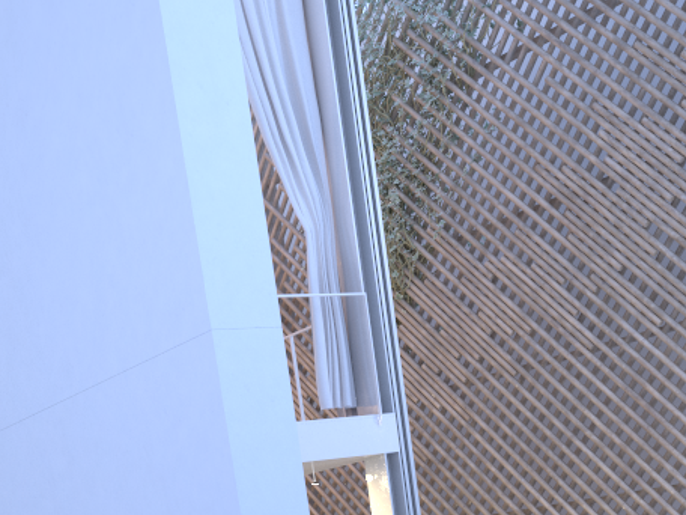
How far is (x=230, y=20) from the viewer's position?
10.5 feet

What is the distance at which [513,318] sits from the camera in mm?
7381

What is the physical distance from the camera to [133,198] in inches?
127

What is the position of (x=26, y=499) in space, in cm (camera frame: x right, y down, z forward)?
(-98, 69, 389)

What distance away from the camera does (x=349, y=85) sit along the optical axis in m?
5.90

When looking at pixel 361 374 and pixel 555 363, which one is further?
pixel 555 363

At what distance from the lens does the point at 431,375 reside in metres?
7.81

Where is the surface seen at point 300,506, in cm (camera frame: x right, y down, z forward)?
(-10, 55, 298)

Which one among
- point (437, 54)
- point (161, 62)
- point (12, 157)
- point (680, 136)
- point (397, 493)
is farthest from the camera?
point (437, 54)

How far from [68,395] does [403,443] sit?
2.32 metres

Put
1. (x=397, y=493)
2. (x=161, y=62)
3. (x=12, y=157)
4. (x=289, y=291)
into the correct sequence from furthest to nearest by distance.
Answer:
(x=289, y=291) → (x=397, y=493) → (x=12, y=157) → (x=161, y=62)

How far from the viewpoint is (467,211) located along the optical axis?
7770 millimetres

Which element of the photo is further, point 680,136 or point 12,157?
point 680,136

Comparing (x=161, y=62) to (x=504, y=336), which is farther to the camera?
(x=504, y=336)

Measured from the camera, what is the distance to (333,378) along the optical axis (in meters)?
5.65

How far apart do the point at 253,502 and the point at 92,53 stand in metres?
1.13

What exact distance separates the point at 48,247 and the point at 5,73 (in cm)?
46

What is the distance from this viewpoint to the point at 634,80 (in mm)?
6939

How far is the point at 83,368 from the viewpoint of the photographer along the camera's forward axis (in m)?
3.51

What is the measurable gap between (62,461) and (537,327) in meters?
4.07

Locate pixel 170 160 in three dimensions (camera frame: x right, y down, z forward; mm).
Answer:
(-384, -196, 3089)

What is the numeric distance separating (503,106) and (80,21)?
14.4 ft

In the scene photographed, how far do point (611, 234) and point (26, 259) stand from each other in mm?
3928
